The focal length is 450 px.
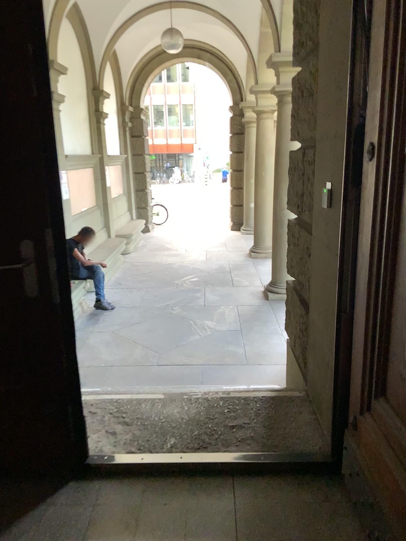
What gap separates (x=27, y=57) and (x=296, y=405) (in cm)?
216

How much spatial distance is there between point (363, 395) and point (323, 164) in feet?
4.52

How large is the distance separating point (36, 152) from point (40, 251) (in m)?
0.39

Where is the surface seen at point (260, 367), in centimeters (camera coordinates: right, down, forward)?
(60, 106, 462)

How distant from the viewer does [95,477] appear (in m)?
2.09

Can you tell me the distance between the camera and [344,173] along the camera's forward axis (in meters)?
1.87

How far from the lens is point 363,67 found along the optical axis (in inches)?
64.2

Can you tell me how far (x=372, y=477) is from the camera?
1.60m

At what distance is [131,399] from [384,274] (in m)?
1.75

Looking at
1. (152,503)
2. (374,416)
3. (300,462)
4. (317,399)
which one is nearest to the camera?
(374,416)

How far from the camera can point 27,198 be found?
1.78 metres

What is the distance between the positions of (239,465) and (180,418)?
0.47 m

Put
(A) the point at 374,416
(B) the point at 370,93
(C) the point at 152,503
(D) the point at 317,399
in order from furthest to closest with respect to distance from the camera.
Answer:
(D) the point at 317,399, (C) the point at 152,503, (A) the point at 374,416, (B) the point at 370,93

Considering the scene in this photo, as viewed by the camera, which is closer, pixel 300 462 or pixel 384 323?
pixel 384 323

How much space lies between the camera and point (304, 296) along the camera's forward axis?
9.95 feet

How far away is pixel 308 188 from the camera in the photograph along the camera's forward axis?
280 centimetres

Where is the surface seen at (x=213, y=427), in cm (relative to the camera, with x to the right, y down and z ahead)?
(6, 86, 239)

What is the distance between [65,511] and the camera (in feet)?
6.21

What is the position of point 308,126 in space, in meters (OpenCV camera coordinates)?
(0.66, -0.85, 2.77)

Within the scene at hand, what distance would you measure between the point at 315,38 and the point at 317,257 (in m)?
1.29

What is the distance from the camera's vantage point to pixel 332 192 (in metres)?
2.06

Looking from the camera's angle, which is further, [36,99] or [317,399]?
[317,399]
